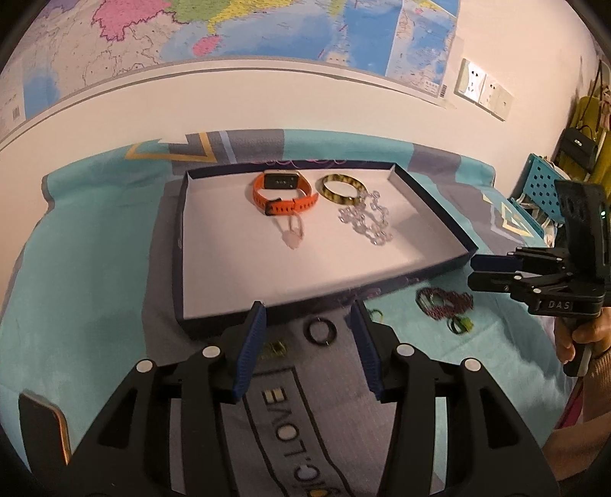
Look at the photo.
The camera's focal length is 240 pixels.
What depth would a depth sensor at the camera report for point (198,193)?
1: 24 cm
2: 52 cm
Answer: 1: 24 cm
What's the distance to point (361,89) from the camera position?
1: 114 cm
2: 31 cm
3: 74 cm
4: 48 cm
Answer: 2: 31 cm
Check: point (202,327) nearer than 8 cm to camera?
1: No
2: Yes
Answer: 1: No
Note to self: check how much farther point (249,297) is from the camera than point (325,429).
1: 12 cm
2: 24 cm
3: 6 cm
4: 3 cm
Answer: 3: 6 cm
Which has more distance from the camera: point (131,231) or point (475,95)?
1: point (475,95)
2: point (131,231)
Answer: 1: point (475,95)
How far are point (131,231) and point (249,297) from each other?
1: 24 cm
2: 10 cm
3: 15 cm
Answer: 3: 15 cm
